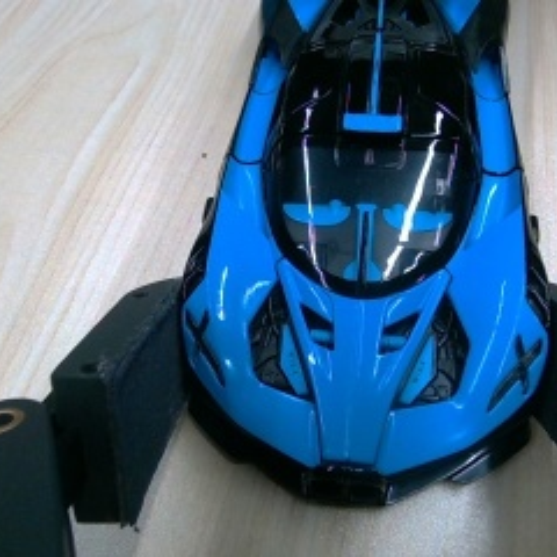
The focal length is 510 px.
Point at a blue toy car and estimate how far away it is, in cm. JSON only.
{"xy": [365, 284], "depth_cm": 8.3}
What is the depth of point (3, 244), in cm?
13.1
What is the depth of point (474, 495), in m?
0.09
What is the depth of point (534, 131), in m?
0.14
